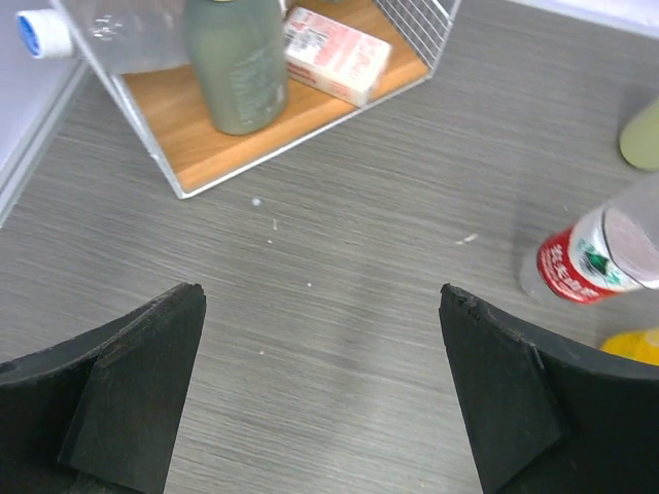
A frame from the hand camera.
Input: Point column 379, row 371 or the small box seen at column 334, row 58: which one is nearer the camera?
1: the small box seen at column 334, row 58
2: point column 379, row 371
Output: 2: point column 379, row 371
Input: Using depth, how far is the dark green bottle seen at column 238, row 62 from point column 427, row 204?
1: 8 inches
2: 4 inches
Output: 1: 8 inches
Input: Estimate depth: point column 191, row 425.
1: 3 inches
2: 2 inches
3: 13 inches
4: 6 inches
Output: 3: 13 inches
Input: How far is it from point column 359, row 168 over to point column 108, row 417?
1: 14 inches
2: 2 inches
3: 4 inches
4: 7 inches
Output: 1: 14 inches
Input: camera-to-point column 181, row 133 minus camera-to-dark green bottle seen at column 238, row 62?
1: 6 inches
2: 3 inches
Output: 2: 3 inches
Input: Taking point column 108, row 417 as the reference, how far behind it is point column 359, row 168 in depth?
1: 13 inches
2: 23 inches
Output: 1: 13 inches
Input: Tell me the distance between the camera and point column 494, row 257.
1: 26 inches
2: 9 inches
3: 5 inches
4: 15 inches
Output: 4: 15 inches
